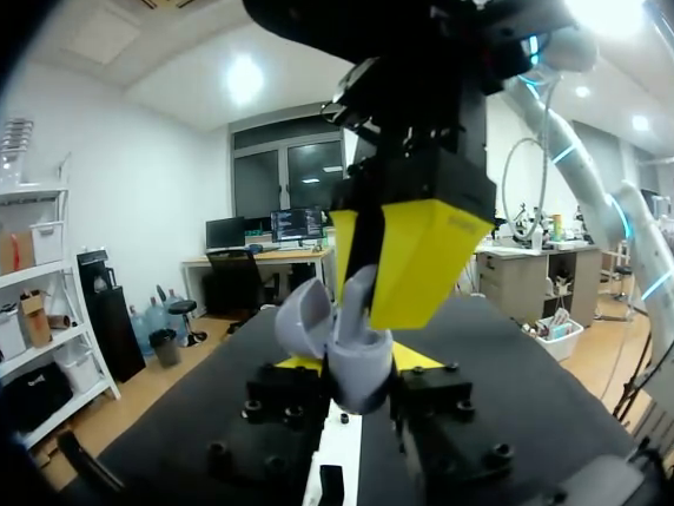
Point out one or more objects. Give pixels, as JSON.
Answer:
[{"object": "earbud case", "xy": [344, 347]}]

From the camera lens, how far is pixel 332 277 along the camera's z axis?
2751 millimetres

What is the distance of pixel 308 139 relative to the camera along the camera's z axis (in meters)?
2.96

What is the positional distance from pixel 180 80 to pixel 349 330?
8.831ft

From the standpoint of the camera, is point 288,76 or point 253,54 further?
point 288,76

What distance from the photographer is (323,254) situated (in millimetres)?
2241

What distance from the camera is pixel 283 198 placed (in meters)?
3.13

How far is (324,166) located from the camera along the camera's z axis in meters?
2.99

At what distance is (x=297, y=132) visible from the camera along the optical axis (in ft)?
9.75

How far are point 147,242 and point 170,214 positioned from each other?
18.27 inches

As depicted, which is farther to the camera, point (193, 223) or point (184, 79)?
point (193, 223)

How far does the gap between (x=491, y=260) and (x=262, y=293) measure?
170.9 centimetres

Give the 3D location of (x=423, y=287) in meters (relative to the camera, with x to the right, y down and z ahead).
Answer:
(0.023, 0.009, 0.062)

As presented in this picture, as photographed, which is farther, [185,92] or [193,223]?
[193,223]

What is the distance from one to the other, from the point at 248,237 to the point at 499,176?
3.22m

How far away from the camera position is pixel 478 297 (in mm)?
637

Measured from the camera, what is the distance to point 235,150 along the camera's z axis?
10.385ft

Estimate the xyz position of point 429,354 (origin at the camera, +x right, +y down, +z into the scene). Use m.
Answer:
(0.165, 0.186, 0.403)
